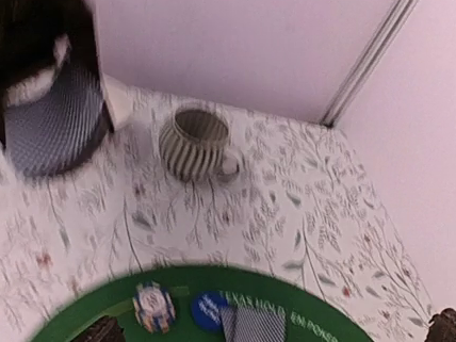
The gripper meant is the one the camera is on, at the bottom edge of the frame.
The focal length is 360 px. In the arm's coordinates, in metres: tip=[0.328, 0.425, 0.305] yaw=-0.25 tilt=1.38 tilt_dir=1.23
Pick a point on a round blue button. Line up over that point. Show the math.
Round blue button: pixel (208, 303)
Where the gripper would land: below the image
Offset right in the image: about 0.035 m
Offset up in the image: about 0.158 m
Image right, in the arm's axes = (cos(yaw), sin(yaw)) = (cos(-0.25), sin(-0.25)) = (0.969, -0.247)
Image up, in the arm's axes = (-sin(yaw), cos(yaw)) = (0.247, 0.969)
Move = offset right * image right + offset up * image up = 0.035 * (0.969, -0.247) + 0.158 * (0.247, 0.969) = (0.073, 0.144) m
New position = tip + move = (0.328, 0.425) + (0.073, 0.144) = (0.401, 0.569) m
Distance to move = sqrt(0.073^2 + 0.144^2) = 0.161 m
Lined up to begin with (within 0.02 m)? 0.161 >= 0.02, so no
